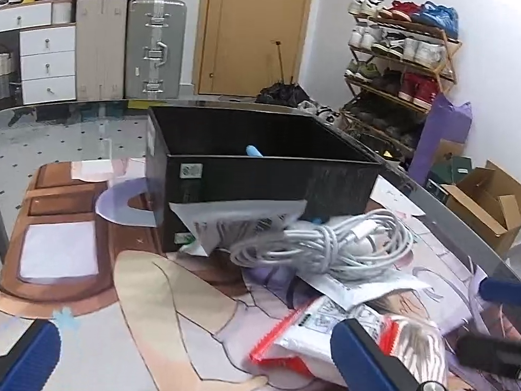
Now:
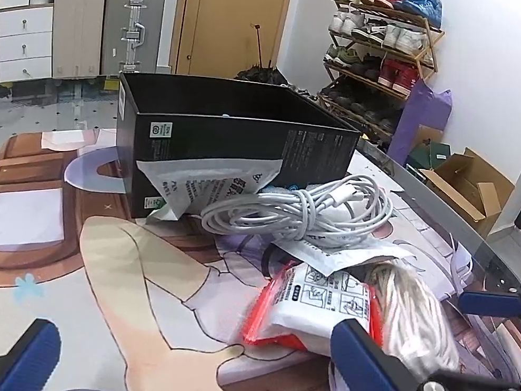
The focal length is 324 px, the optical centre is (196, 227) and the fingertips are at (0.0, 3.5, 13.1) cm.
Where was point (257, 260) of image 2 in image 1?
[282, 293]
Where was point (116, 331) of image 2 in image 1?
[150, 362]
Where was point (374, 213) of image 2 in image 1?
[395, 246]
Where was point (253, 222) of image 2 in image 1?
[279, 256]
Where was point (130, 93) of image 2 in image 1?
[160, 132]
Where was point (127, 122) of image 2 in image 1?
[157, 158]
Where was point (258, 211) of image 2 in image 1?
[284, 247]
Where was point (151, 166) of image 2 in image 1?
[183, 207]
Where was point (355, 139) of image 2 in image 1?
[377, 168]
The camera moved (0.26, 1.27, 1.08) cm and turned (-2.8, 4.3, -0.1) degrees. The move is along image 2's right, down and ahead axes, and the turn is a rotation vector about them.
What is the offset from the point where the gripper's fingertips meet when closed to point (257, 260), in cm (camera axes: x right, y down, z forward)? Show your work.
Match in image 1: (282, 293)
Lens distortion: too large to triangulate
Depth by eye ≈ 20.4 cm
Right of the camera = (x - centre x) × depth / focal length = (257 - 196) × 20.4 / 324 = 3.8 cm
Down from the camera = (y - centre y) × depth / focal length = (260 - 227) × 20.4 / 324 = 2.1 cm
From the fingertips = (right, down, depth) - fingertips = (3.8, 2.1, 20.4) - (0.0, 3.5, 13.1) = (3.8, -1.4, 7.3) cm
Between the fingers? no
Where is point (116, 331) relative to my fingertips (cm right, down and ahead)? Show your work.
Match in image 1: (150, 362)
Lens distortion: too large to triangulate
Depth by eye ≈ 14.8 cm
Right of the camera ≈ -3.9 cm
Down from the camera ≈ 5.0 cm
From the fingertips = (right, down, depth) - fingertips = (-3.9, 5.0, 14.8) - (0.0, 3.5, 13.1) = (-3.9, 1.5, 1.7) cm
Between the fingers? no
